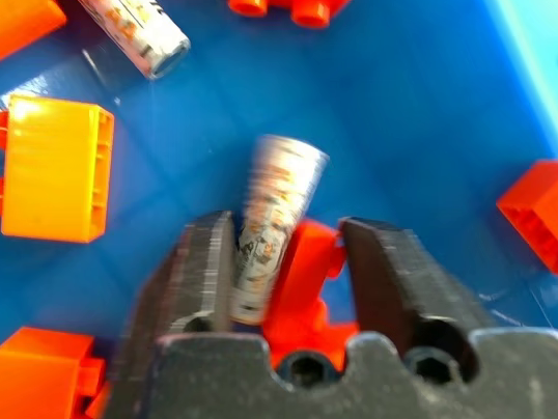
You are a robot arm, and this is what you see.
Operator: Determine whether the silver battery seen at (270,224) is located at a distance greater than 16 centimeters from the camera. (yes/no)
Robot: no
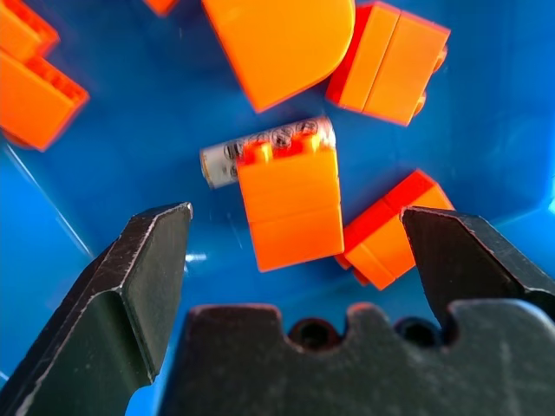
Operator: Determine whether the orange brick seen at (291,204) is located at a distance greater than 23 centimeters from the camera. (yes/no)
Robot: no
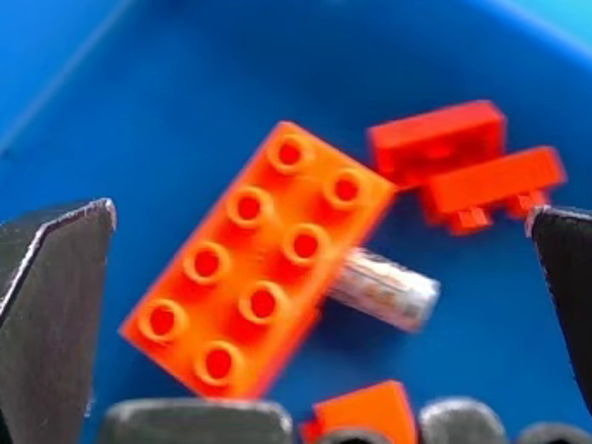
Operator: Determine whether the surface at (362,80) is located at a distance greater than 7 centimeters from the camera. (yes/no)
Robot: yes
